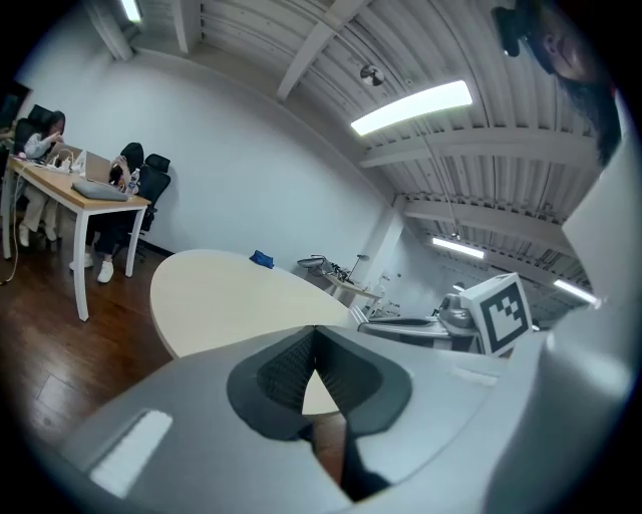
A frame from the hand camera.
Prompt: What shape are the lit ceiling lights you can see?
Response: They are long, narrow rectangles.

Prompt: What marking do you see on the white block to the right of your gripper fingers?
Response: It has a black square marker with a blocky white pattern inside.

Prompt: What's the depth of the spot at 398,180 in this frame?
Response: It's about 2.65 m away.

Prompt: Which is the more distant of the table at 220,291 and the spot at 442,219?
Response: That's the spot at 442,219.

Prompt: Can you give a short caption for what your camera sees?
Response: Gripper view of an office workspace

